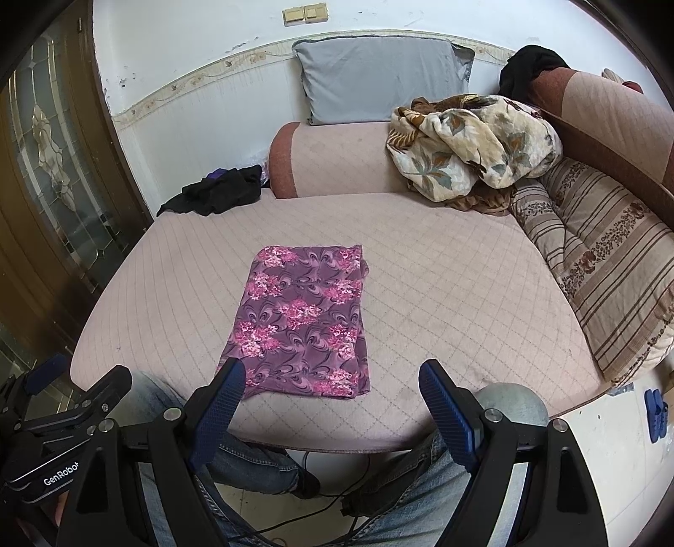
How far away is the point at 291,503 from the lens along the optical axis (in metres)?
0.52

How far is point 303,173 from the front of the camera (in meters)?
0.77

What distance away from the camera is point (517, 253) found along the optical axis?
501mm

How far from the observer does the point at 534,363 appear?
317 millimetres

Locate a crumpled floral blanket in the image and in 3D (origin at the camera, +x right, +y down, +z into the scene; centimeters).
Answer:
(468, 143), at (34.5, -36.3, 51.2)

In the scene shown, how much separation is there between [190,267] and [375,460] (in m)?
0.69

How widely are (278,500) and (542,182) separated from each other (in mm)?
1235

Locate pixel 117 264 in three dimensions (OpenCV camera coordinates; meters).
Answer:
(-1.003, -0.108, 0.893)

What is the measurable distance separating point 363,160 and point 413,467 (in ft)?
2.60

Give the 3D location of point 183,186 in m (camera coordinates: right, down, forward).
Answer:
(-0.752, -0.510, 1.074)

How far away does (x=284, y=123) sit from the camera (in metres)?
0.88

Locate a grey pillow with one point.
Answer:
(379, 80)

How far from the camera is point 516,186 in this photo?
0.60 metres

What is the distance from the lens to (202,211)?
2.503 feet

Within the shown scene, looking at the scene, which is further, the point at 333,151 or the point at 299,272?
the point at 333,151

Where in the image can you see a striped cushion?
(603, 261)

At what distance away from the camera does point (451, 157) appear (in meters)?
0.58

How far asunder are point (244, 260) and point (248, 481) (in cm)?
48.9

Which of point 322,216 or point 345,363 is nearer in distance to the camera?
point 345,363

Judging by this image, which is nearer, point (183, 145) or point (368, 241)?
point (368, 241)
